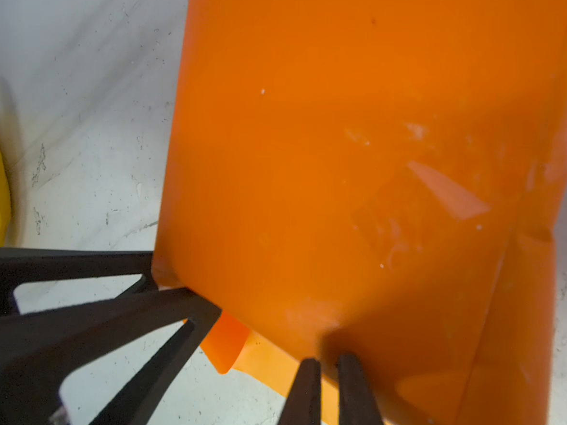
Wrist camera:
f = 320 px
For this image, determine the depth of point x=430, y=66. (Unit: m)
approx. 0.070 m
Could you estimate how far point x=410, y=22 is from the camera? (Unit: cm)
approx. 7.1 cm
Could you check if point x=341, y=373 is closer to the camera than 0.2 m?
yep
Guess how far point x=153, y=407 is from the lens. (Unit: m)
approx. 0.132 m
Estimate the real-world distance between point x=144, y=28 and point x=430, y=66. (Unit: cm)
approx. 26.4 cm
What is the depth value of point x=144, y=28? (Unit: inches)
approx. 10.5 in
